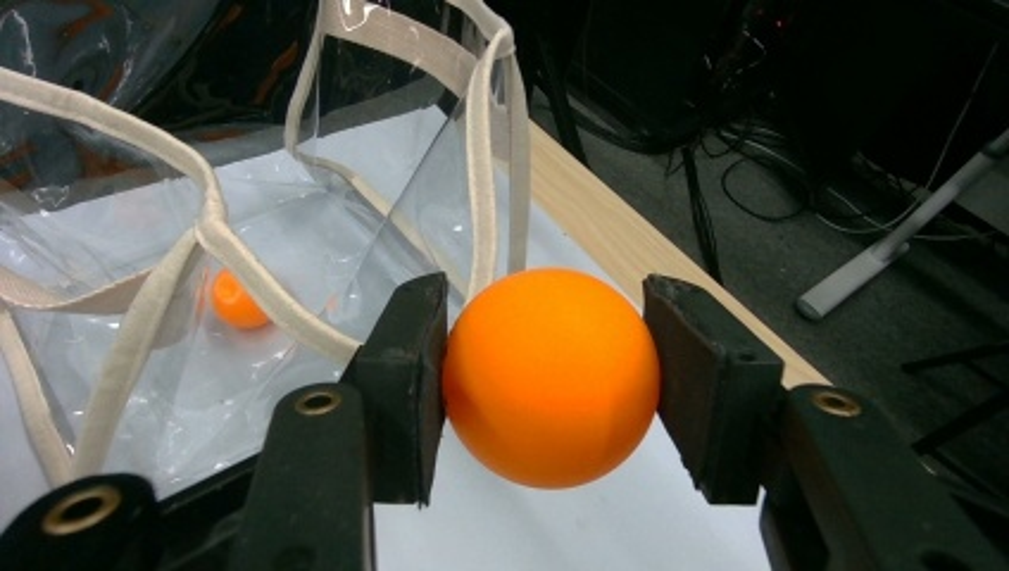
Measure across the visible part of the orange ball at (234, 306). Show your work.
True span ≈ 3.6 cm
Opposite edges: (214, 282), (252, 328)
Apparent span = sqrt((252 - 214)^2 + (328 - 282)^2) = 60 px
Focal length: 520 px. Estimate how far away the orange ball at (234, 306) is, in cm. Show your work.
Depth = focal length * true span / apparent span = 520 * 3.6 / 60 = 31.2 cm
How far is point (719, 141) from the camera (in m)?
1.71
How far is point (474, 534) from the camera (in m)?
0.28
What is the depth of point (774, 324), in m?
1.26
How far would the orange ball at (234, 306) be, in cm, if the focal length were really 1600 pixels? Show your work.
Depth = focal length * true span / apparent span = 1600 * 3.6 / 60 = 96.0 cm
